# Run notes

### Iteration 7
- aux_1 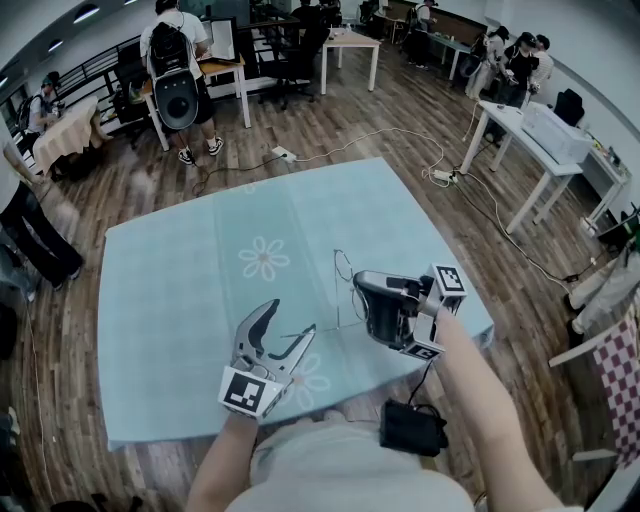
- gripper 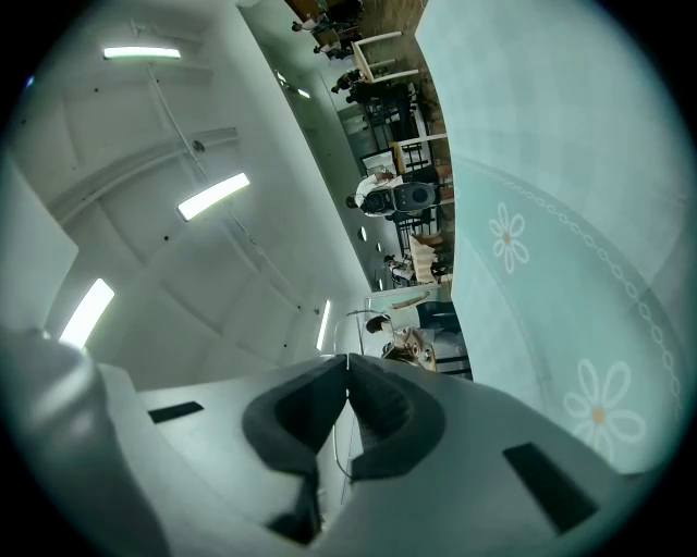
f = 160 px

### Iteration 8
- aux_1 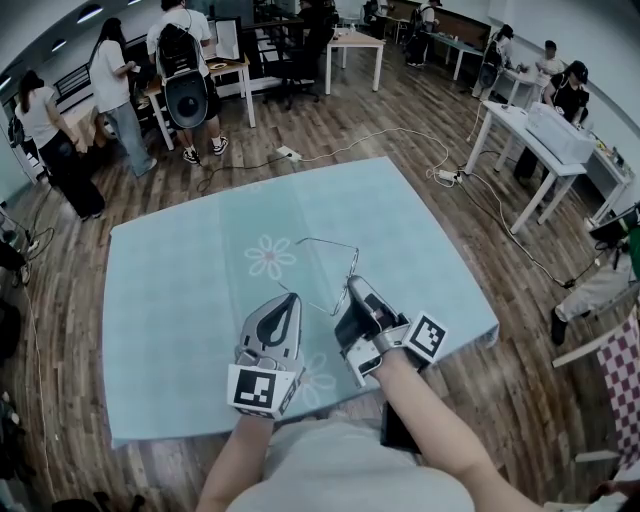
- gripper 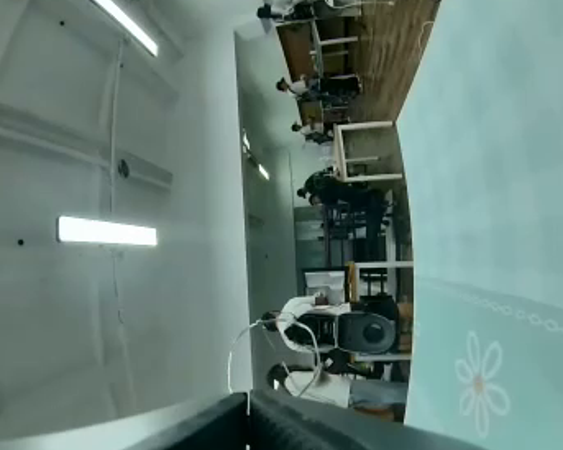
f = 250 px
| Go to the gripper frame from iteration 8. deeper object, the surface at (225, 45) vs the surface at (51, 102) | The surface at (225, 45) |
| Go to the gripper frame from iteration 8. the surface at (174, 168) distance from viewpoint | 3.80 m |
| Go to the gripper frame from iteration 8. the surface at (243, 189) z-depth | 3.65 m |
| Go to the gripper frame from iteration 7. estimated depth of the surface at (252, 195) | 2.89 m |
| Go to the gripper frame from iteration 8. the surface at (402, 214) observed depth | 2.66 m |
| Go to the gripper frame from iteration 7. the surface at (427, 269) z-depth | 2.78 m |
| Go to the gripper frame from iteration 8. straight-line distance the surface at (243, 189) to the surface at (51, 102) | 2.65 m |
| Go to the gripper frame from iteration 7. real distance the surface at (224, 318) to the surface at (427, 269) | 3.57 m |
